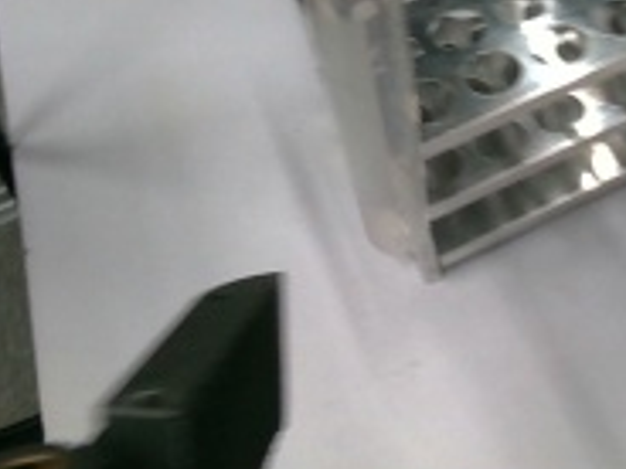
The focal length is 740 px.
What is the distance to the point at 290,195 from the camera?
1.049 ft

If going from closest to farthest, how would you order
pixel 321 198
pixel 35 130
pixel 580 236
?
pixel 580 236 → pixel 321 198 → pixel 35 130

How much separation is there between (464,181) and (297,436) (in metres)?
0.104

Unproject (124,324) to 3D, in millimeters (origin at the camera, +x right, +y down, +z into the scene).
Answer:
(-73, 36, 305)

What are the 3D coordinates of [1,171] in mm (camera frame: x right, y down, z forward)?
(-146, -30, 382)

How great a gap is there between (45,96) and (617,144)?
0.283 meters

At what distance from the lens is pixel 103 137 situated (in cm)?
37.2

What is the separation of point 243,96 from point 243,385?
0.286m

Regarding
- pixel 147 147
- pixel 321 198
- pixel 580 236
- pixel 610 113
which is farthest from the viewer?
pixel 147 147

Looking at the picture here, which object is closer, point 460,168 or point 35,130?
point 460,168

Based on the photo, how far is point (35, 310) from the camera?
320 millimetres

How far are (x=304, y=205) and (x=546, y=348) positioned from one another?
119mm

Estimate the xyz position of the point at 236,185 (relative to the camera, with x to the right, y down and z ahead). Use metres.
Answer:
(-0.032, -0.021, 0.332)

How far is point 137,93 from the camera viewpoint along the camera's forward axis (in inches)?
15.12

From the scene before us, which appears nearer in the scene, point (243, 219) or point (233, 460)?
point (233, 460)

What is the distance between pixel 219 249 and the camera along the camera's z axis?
1.028ft

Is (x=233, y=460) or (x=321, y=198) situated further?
(x=321, y=198)

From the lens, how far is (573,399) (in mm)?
234

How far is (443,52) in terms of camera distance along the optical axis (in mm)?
237

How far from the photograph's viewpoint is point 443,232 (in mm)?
265

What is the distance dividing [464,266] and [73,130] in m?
0.210

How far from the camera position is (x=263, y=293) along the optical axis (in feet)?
0.344

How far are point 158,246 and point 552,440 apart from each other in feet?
0.592
